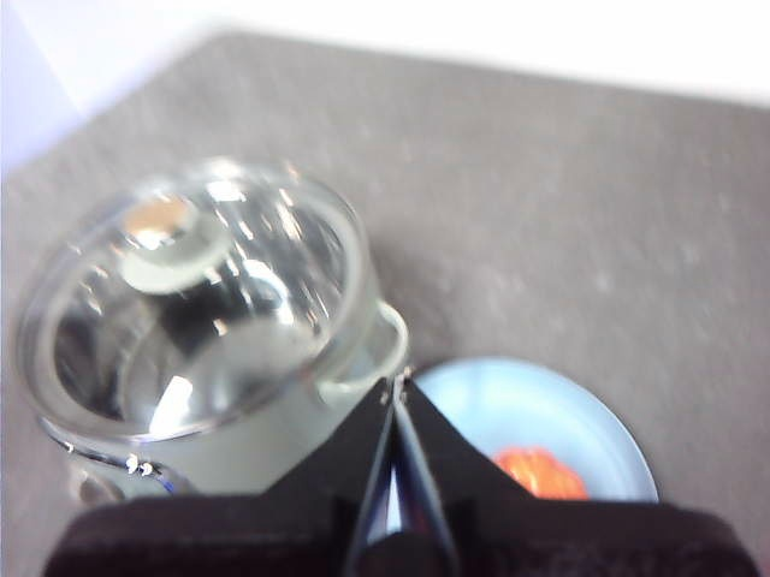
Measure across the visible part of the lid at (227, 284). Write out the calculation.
Actual size: about 22.5 cm
Opposite edges: (20, 367), (361, 231)
Size in pixels = sqrt((361 - 20)^2 + (367 - 231)^2) = 367 px
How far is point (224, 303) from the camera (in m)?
0.475
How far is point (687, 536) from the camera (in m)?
0.054
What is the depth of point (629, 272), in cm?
49.1
